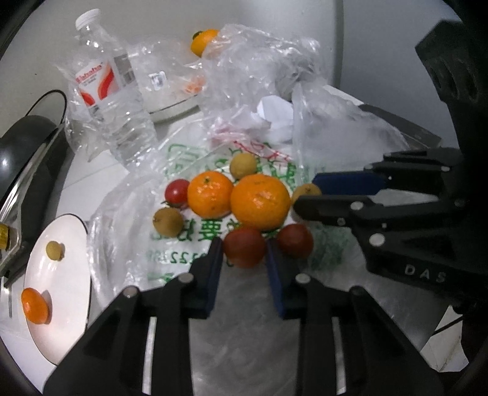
Operator: Is the measured width of the tomato at <244, 245> below 1 cm? Answer yes or no.
Robot: no
Operator: In the camera's frame, what displacement brings the tomato at <244, 245> to where the orange at <260, 198> is? Give left/right, up/down and forward/back. Use centimeters.
Robot: right by 1.0 cm, up by 2.8 cm and forward by 1.1 cm
